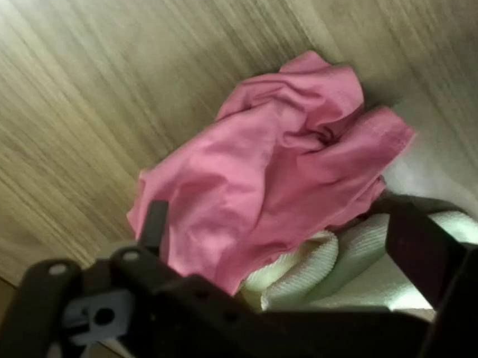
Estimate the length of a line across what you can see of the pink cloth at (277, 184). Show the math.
True span ≈ 9.9 cm
Edges: (216, 117), (319, 230)
Apparent span = √((319 - 216)² + (230 - 117)²) = 153 px
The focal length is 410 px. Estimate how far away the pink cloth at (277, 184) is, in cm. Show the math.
Distance from the camera = focal length · true span / apparent span = 410 · 9.9 / 153 = 26.5 cm
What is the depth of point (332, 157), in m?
0.275
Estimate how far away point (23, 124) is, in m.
0.275
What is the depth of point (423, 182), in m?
0.311
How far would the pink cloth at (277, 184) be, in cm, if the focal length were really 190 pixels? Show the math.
Distance from the camera = focal length · true span / apparent span = 190 · 9.9 / 153 = 12.3 cm
